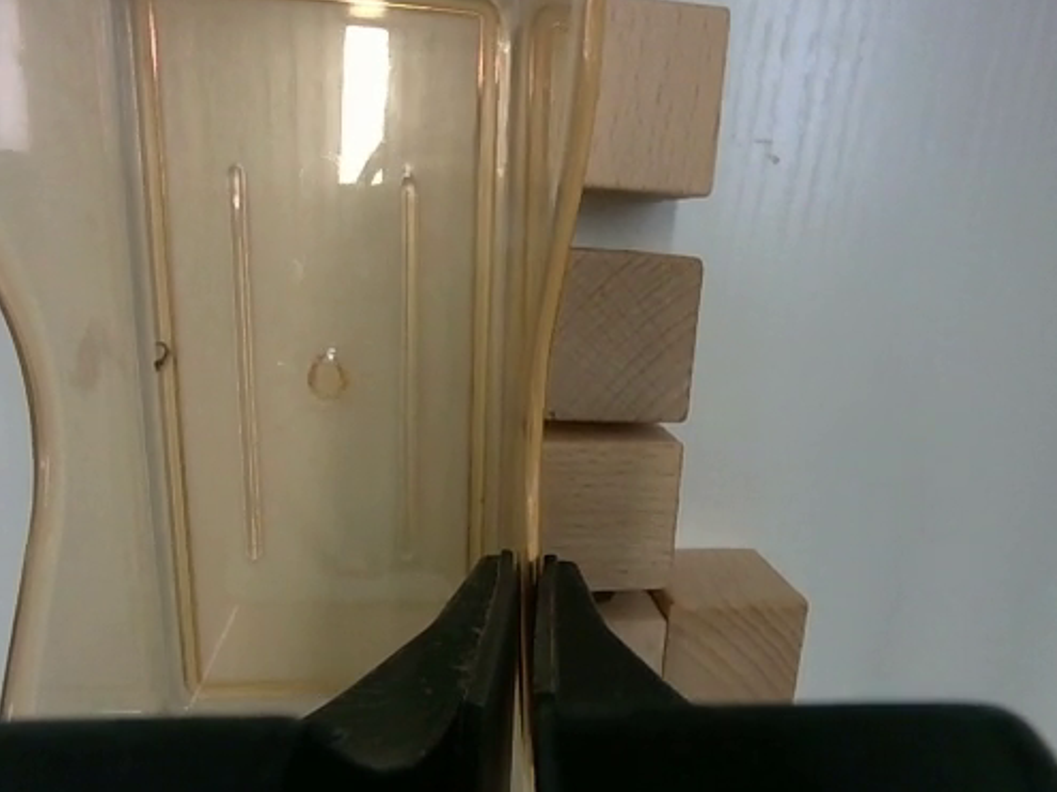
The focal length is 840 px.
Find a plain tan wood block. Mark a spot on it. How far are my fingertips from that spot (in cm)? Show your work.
Where the fingertips would meet: at (529, 581), depth ≈ 14.9 cm
Plain tan wood block: at (609, 477), depth ≈ 15.3 cm
Forward = object depth - fingertip depth = 15.3 - 14.9 = 0.4 cm
Right of the fingertips ≈ 1.4 cm
Down from the fingertips ≈ -1.9 cm
Distance = sqrt(forward^2 + right^2 + down^2) = sqrt(0.4^2 + 1.4^2 + (-1.9)^2) = 2.4 cm
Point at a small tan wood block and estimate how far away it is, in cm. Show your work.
Pixel: (633, 615)
Edge pixels: (616, 594), (663, 657)
Span in pixels = sqrt((663 - 616)^2 + (657 - 594)^2) = 79 px
Actual span ≈ 1.6 cm
Distance from the camera = focal length * actual span / span in pixels = 840 * 1.6 / 79 = 17.0 cm
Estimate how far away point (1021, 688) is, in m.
0.220
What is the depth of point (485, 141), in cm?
15.4
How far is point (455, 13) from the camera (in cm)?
14.8
